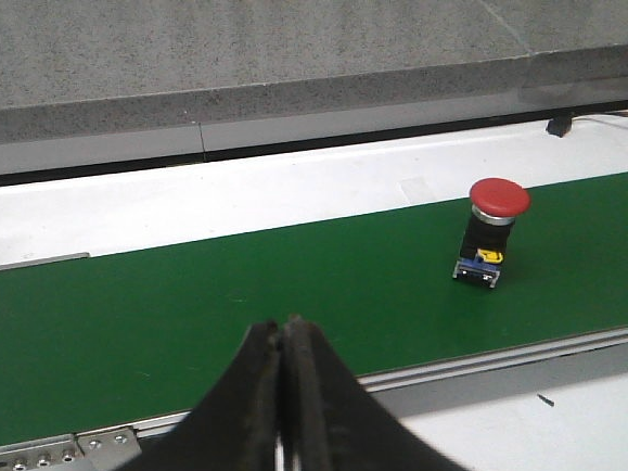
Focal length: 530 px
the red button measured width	1.5 inches
